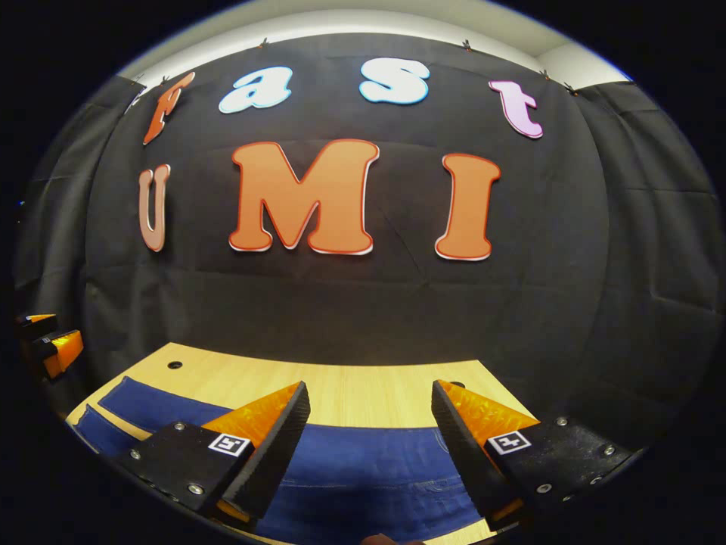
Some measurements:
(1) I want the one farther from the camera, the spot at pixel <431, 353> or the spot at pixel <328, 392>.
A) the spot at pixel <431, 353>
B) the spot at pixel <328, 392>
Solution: A
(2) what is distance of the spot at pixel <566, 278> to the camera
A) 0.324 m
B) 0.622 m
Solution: B
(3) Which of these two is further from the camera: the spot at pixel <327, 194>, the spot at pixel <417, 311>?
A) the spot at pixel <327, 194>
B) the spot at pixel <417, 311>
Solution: B
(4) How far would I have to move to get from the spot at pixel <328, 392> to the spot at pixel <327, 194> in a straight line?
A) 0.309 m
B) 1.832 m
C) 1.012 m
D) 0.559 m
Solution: D
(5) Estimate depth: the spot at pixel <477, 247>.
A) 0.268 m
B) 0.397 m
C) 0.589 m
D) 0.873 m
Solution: C
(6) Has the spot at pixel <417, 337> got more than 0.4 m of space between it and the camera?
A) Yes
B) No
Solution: A
